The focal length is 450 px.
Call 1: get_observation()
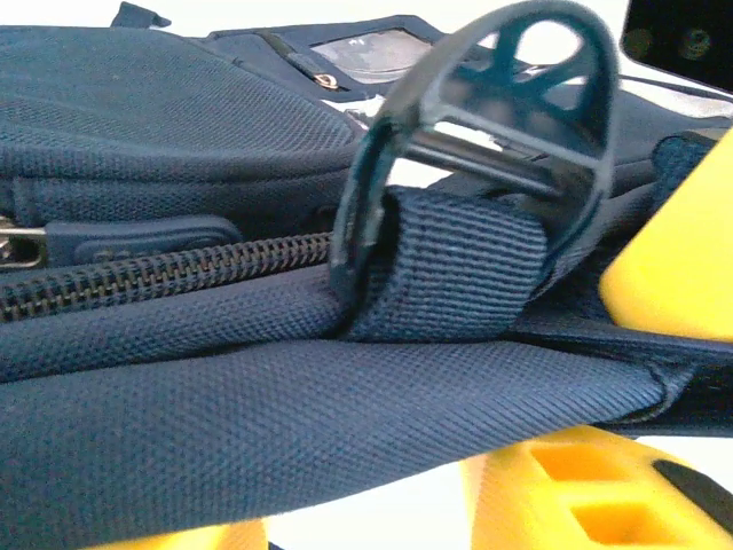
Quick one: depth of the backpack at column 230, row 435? 55 mm
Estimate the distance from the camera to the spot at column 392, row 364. 67 mm
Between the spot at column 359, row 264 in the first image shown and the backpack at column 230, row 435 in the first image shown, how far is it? 32 mm
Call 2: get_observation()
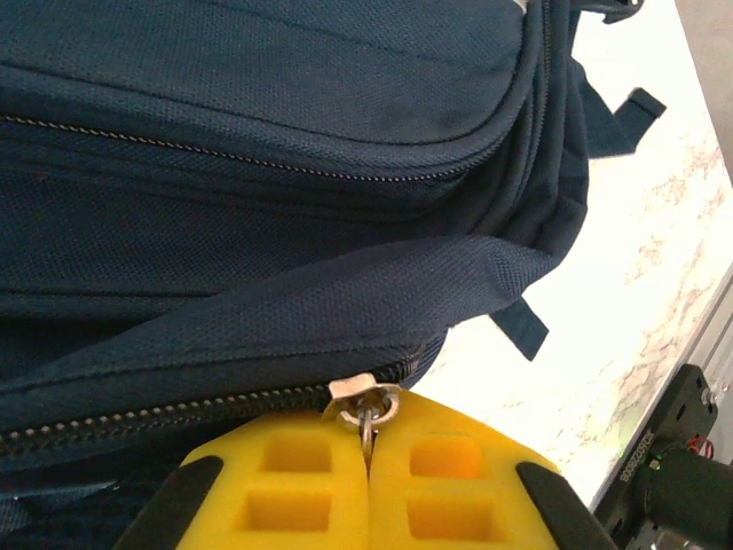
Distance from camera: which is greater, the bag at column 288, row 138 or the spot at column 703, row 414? The spot at column 703, row 414
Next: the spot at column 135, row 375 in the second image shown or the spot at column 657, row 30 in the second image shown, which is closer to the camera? The spot at column 135, row 375 in the second image shown
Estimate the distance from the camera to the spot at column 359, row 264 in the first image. 72 mm
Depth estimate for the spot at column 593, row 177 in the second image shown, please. 301 mm
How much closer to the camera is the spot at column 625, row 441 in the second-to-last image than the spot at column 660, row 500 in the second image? 256 mm
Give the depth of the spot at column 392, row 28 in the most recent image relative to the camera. 99 mm
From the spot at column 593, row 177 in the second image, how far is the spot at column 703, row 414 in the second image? 253 mm
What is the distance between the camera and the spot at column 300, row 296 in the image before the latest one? 76 mm
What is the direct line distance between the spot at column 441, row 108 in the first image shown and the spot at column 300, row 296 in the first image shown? 37 mm
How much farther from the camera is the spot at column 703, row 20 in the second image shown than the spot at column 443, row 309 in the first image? 286 mm
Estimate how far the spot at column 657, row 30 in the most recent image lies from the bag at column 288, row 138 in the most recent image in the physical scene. 373 mm
